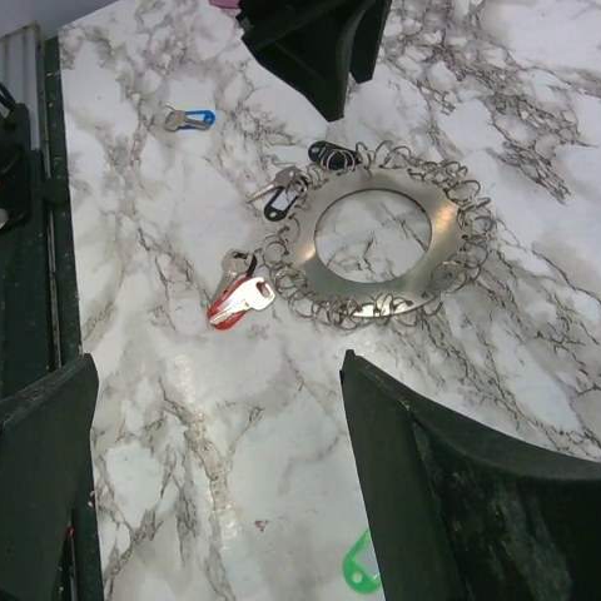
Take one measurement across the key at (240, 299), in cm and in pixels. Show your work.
Actual size ≈ 5.1 cm
Opposite edges: (209, 313), (270, 287)
Size in pixels = √((270 − 209)² + (313 − 287)²) = 66 px
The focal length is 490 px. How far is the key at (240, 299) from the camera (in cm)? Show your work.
Distance = focal length × actual size / size in pixels = 490 × 5.1 / 66 = 37.9 cm
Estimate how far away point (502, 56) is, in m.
0.425
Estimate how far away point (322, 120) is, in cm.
44.8
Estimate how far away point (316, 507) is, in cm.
29.4
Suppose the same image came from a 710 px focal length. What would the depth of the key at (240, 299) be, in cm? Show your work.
Distance = focal length × actual size / size in pixels = 710 × 5.1 / 66 = 54.9 cm
